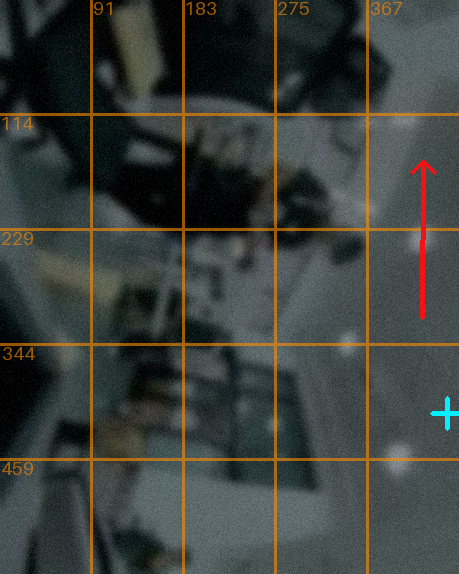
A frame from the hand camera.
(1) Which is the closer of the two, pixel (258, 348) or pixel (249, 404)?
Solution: Pixel (249, 404)
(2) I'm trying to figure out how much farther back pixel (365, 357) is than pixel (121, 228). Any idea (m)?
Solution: Roughly 2.82 m
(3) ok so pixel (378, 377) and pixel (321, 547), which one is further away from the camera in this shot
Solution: Pixel (378, 377)
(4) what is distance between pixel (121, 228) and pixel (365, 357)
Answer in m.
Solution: Roughly 5.44 m
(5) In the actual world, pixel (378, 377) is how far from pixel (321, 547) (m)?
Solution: Roughly 3.90 m
